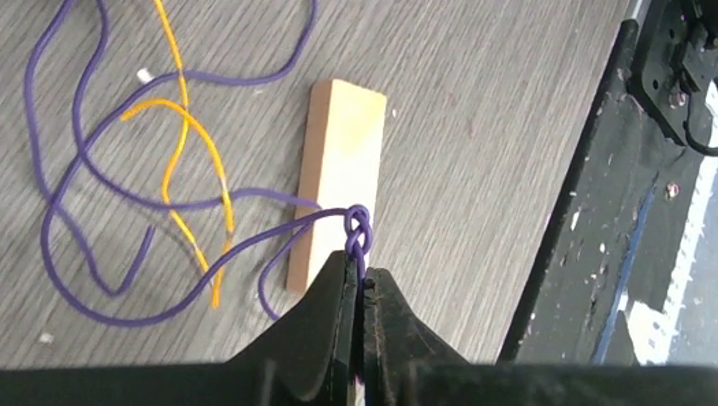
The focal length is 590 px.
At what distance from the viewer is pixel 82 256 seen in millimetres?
170

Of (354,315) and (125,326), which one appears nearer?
(354,315)

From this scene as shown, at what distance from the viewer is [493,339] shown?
0.879 feet

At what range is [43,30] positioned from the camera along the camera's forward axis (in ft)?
0.545

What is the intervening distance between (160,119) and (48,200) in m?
0.040

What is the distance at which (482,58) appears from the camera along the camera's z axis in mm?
269

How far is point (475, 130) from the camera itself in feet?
0.871

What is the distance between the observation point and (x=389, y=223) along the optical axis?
23.6 centimetres

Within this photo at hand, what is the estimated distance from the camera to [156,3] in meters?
0.184

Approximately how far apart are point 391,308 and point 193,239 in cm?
10.1

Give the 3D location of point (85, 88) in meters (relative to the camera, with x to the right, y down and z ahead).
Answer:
(-0.079, -0.033, 0.172)

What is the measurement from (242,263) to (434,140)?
0.326 ft

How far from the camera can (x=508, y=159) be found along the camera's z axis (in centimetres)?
27.8

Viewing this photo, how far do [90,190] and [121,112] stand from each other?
0.025 m

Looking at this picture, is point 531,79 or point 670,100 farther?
point 670,100

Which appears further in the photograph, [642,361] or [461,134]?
[642,361]

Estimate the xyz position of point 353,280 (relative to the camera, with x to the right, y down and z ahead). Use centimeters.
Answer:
(-0.1, 1.7, 12.7)
